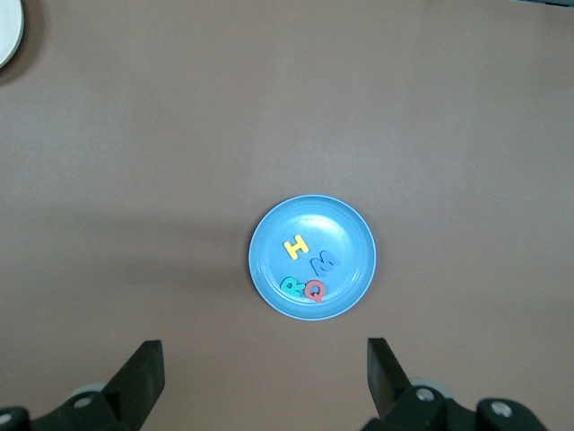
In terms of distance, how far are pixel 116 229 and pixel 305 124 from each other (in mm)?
347

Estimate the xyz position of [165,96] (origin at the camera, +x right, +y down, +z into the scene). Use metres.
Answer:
(-0.195, -0.190, 0.545)

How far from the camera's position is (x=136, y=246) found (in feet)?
1.828

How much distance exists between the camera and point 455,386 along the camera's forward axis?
1.900ft

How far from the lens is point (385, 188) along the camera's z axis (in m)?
0.558

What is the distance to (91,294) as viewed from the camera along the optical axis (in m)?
0.561

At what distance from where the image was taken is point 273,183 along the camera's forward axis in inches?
21.83

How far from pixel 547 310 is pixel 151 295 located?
656 millimetres

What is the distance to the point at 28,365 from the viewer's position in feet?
1.857

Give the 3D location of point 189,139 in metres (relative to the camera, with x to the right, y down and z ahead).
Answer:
(-0.157, -0.122, 0.549)

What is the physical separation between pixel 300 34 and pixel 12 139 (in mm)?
486

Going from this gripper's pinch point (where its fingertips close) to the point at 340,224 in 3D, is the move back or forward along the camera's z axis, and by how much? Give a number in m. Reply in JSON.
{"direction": "forward", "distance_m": 0.385}

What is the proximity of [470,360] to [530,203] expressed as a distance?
27.9cm

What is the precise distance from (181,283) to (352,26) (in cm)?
49.1

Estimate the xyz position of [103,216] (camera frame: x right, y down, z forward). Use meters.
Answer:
(-0.298, 0.000, 0.554)

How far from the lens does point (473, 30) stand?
0.547 metres

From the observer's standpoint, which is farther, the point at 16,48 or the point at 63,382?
the point at 63,382

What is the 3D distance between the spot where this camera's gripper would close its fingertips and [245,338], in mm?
432

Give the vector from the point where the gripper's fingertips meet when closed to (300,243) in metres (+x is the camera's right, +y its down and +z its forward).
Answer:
(0.028, -0.017, 0.388)

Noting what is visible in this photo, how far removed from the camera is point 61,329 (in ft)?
1.849

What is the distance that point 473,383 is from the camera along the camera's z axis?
579mm

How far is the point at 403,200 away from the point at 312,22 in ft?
1.035

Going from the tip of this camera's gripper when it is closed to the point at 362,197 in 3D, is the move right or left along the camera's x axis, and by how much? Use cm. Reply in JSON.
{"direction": "right", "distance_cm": 12.9}
